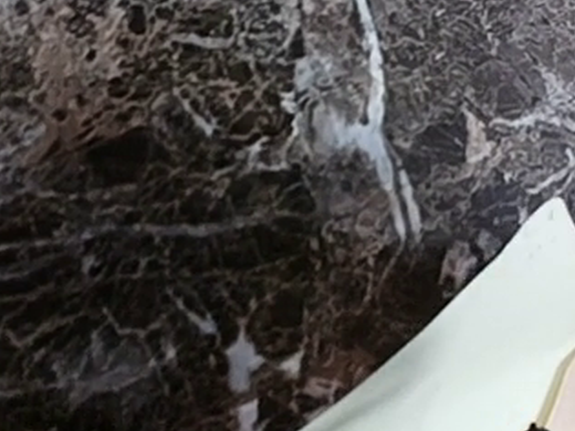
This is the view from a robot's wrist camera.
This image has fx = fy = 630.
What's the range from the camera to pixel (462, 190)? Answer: It's 0.161 metres away.
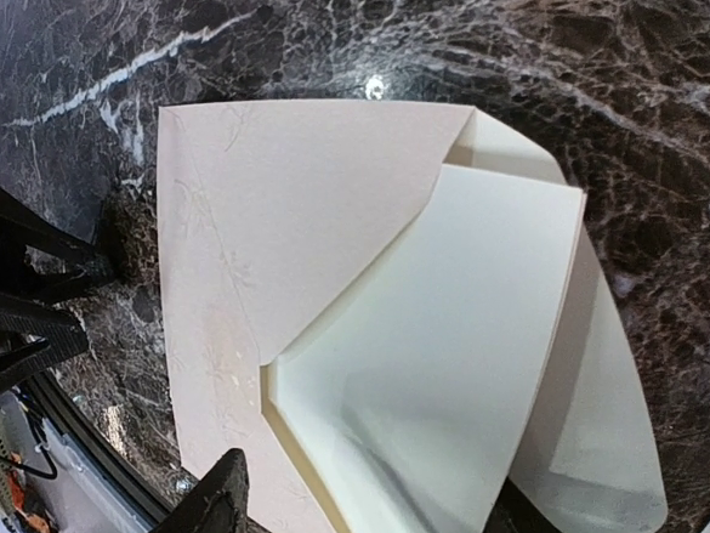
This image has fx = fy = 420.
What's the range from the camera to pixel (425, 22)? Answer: It's 0.082 metres away.
